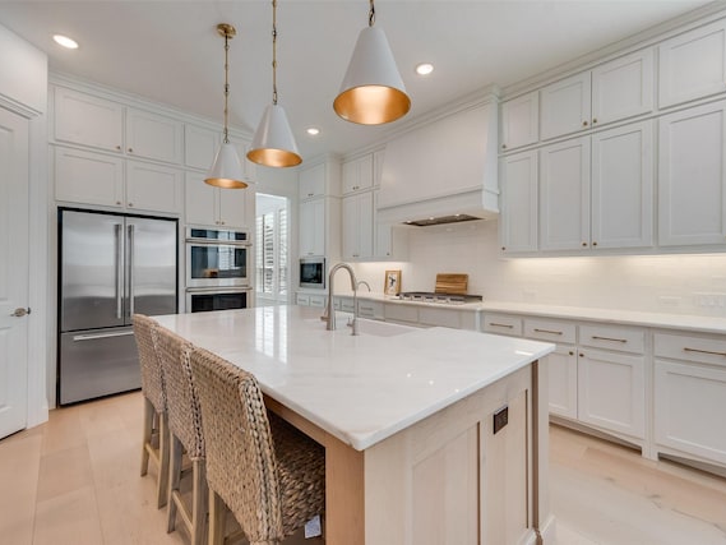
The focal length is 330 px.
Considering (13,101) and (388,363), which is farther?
(13,101)

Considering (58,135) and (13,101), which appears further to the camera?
(58,135)

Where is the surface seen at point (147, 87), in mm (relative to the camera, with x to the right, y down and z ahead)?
(-2059, -1761, 3113)

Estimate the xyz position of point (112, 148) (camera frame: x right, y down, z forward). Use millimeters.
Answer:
(-2434, -1200, 3166)

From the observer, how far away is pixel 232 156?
7.40ft

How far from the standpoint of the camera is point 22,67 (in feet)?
8.15

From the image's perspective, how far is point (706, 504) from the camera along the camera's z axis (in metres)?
1.85

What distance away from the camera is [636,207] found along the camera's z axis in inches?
97.6

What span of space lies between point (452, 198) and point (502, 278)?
3.24ft

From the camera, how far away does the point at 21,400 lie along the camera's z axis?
8.28 ft

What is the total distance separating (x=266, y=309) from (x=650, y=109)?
10.5 ft

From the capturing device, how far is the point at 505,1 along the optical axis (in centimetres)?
214

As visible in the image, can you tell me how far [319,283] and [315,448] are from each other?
12.4 feet

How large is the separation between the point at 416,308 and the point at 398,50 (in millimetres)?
2345

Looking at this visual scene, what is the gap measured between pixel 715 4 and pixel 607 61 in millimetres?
567

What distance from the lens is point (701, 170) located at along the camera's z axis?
7.34ft

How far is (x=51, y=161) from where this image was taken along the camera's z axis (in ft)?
9.31

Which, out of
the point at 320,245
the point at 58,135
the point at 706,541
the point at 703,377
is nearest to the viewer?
the point at 706,541

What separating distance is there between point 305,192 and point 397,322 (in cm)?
263

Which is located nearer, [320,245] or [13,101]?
[13,101]

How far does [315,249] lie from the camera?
4995 millimetres

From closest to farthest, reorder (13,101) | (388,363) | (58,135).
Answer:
(388,363) < (13,101) < (58,135)

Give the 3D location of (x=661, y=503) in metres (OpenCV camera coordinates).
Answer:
(1.63, 1.26, 1.86)
